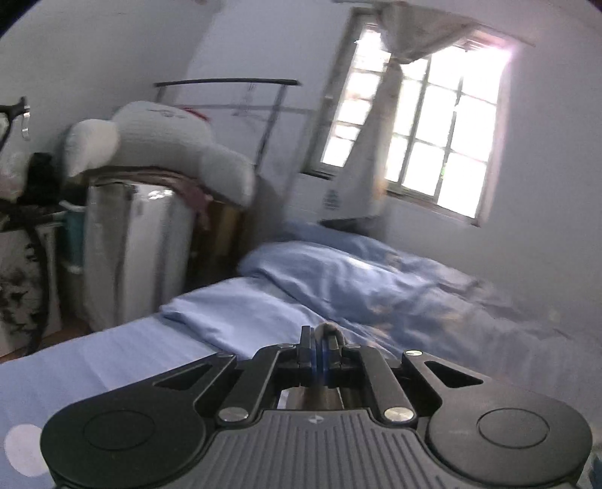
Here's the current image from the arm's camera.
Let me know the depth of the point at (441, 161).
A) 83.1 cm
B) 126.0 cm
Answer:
B
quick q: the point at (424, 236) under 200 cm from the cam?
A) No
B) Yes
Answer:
B
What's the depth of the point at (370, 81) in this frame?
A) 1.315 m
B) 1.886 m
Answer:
A
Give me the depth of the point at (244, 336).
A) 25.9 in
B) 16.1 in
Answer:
A
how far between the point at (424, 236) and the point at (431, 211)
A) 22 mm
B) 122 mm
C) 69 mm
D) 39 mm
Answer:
B
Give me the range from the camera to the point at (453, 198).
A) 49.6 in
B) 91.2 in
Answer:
A
